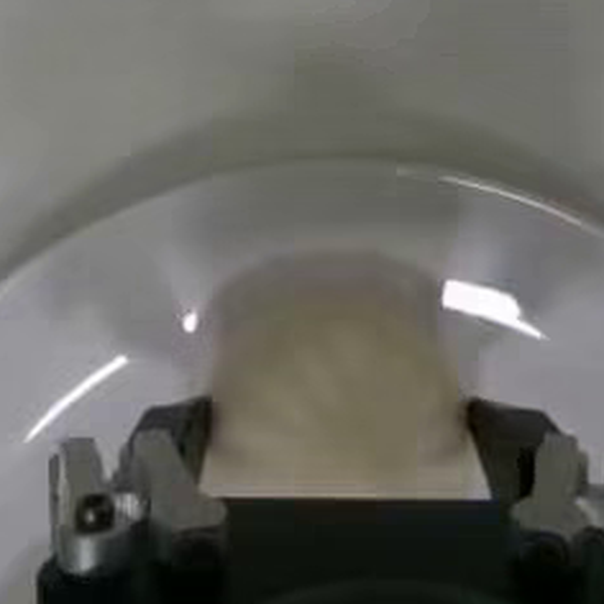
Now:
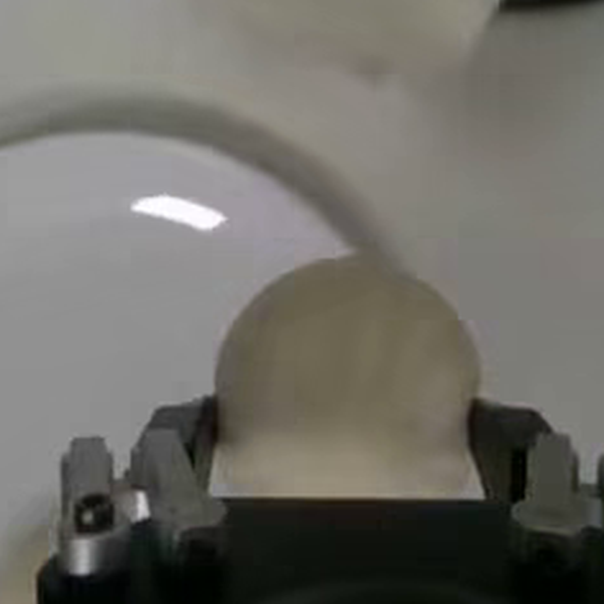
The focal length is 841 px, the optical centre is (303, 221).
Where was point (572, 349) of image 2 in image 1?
out of view
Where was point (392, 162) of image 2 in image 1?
[593, 53]
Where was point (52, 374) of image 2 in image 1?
out of view
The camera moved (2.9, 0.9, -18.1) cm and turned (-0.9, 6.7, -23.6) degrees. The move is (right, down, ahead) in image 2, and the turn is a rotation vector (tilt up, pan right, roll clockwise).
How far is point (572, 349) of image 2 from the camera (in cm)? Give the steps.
Match in image 1: out of view, so can't triangulate
Depth by eye ~ 49.3 cm
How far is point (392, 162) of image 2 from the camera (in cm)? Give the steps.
Match in image 1: (593, 53)
Lens distortion: small
Corrected for the turn = (593, 53) rotated by (0.9, -6.7, 23.6) degrees = (533, 152)
Parallax in x = 533 - 392 = 141 px
Pixels from centre = 533 - 303 = 230 px
Depth = (focal length * move right - pixels from centre * move ahead) / parallax = (841 * 2.9 - 230 * (-18.1)) / 141 = (2438.9 - (-4163)) / 141 = 6601.9 / 141 = 46.8 cm
